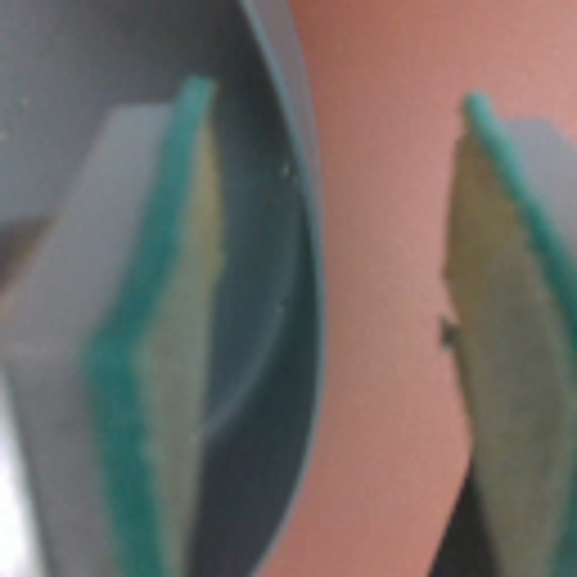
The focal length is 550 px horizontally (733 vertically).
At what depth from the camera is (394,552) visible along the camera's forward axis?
15.8 centimetres

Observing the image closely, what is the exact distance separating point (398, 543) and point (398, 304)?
0.056 m

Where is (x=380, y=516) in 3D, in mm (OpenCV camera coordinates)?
(26, 47, 154)

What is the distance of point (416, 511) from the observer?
0.155 metres

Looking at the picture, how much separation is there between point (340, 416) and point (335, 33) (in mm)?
71

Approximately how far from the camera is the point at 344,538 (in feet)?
0.512

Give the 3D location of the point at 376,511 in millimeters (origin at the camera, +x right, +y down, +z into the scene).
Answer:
(25, 46, 154)

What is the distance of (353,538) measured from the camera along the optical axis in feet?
0.513

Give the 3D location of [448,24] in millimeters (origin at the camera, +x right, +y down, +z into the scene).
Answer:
(34, -43, 119)

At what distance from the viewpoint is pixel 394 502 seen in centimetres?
15.3

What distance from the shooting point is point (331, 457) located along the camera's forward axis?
14.7cm

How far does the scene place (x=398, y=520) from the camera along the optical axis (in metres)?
0.155

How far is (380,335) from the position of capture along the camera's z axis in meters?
0.138

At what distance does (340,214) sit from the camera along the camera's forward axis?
133 mm
